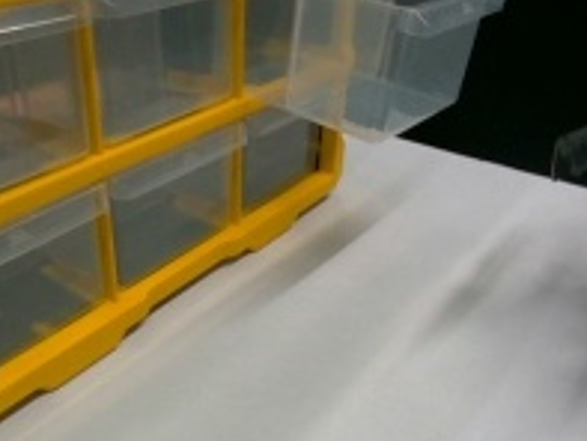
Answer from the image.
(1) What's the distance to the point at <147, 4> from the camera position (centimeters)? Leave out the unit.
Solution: 32.3
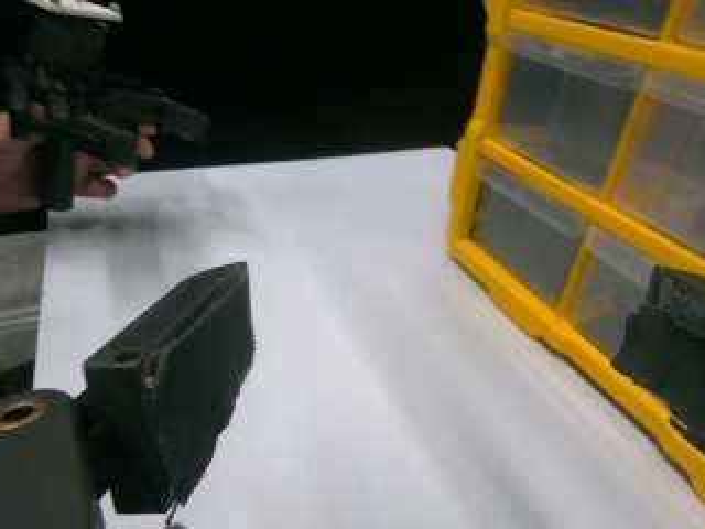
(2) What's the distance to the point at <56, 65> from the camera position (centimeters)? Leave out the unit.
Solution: 37.0
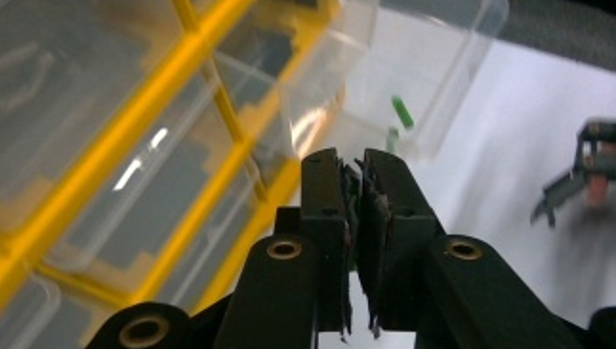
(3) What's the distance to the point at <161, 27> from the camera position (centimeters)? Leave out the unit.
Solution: 17.9
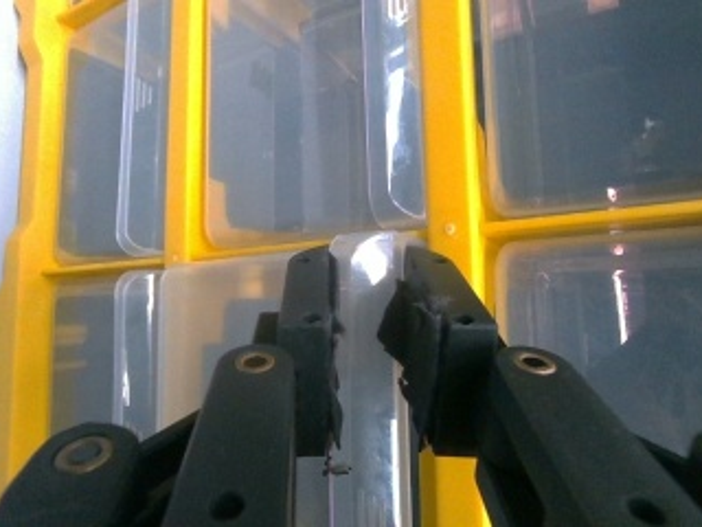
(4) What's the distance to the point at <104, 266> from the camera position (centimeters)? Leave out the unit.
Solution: 18.2
